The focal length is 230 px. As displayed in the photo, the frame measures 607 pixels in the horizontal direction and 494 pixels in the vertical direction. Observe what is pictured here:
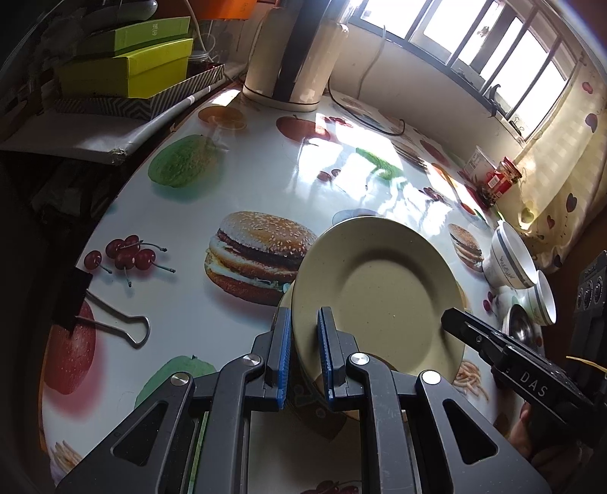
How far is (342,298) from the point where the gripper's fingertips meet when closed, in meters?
0.03

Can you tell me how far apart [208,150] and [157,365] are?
0.22m

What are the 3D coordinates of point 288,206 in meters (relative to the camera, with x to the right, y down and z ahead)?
(-0.013, -0.045, 0.217)

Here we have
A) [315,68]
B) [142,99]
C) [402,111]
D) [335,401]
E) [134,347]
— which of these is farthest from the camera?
[402,111]

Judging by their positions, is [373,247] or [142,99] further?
[142,99]

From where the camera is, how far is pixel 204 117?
25.4 cm

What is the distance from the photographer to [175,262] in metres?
0.16

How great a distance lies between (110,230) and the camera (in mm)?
148

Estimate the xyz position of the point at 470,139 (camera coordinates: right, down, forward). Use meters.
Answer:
(0.533, -0.365, 0.525)

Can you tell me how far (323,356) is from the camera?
0.285ft

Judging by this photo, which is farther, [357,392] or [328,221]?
[328,221]

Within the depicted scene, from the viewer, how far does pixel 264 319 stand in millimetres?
158

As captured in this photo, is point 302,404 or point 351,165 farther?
point 351,165

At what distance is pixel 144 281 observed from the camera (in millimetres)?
141

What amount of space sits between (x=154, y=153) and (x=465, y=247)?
43.3 centimetres

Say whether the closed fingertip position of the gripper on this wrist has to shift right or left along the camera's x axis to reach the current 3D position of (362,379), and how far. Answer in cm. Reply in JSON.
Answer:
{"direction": "right", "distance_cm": 2.1}

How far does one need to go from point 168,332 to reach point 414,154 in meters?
0.50

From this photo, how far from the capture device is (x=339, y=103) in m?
0.43

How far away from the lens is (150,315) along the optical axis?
13.2 cm

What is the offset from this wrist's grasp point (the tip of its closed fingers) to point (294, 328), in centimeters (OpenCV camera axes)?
(-0.4, 0.3, -1.5)

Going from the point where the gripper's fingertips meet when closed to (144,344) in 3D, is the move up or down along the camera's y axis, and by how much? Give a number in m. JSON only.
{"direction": "down", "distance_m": 0.025}

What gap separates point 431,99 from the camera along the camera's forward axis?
472 millimetres

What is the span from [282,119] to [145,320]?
31.4 cm

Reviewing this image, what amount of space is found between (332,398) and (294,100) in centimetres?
38.8

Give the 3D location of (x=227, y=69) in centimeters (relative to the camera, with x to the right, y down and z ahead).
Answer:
(-17.4, -43.1, 39.5)

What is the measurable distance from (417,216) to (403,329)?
0.629 ft

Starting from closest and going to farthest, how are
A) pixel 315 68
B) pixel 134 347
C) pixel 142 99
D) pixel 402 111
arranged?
pixel 134 347, pixel 142 99, pixel 315 68, pixel 402 111
